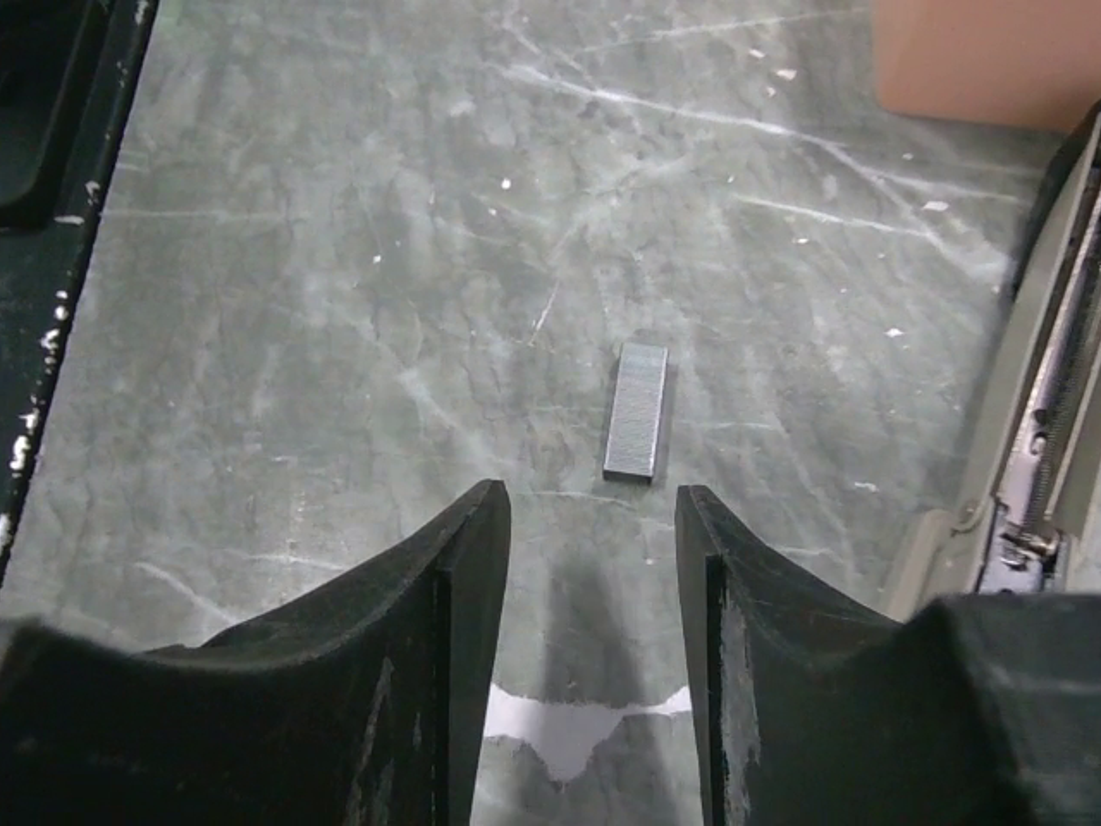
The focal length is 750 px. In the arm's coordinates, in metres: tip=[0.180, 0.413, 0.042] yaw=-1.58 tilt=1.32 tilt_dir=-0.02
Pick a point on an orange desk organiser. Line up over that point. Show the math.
Orange desk organiser: at (995, 61)
Where the gripper would land: (590, 548)
Gap right in the picture ≈ 0.117 m
Gap up in the picture ≈ 0.142 m
Picture right, in the arm's axes = (cos(yaw), sin(yaw)) = (cos(-1.58), sin(-1.58)) = (-0.009, -1.000)
Picture up, in the arm's axes = (-sin(yaw), cos(yaw)) = (1.000, -0.009)
Move = gap right · picture right + gap up · picture up = 0.117 · (-0.009, -1.000) + 0.142 · (1.000, -0.009) = (0.141, -0.118) m
Goal = tip + move = (0.180, 0.413) + (0.141, -0.118) = (0.321, 0.295) m
Distance to move = √(0.141² + (-0.118)²) = 0.184 m
Lined up before the move (within 0.02 m)? 0.184 ≥ 0.02, so no
